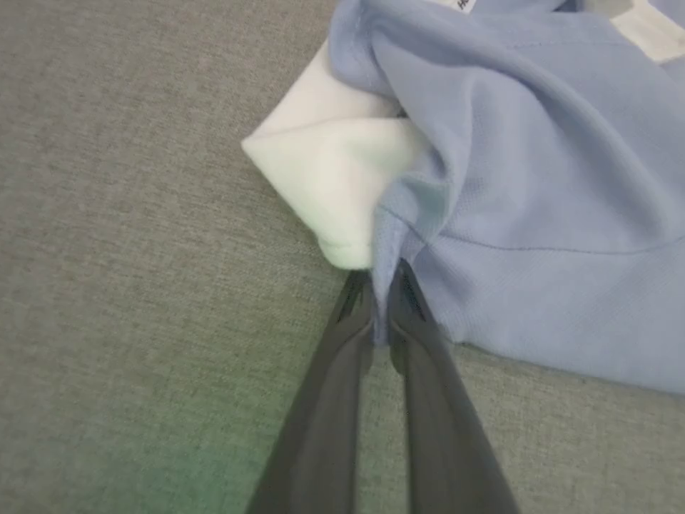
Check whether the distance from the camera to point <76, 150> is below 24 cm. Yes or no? Yes.
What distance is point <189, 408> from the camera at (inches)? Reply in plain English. Measured from the camera, point <189, 408> is 4.0 in away.
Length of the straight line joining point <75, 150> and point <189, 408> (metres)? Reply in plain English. Taking depth into account, point <75, 150> and point <189, 408> are 0.089 m apart.
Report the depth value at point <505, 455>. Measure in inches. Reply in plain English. The camera sees point <505, 455> at a depth of 4.1 in.
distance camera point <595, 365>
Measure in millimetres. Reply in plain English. Measured from the camera, point <595, 365> is 113 mm away.
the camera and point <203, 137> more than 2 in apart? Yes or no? Yes.
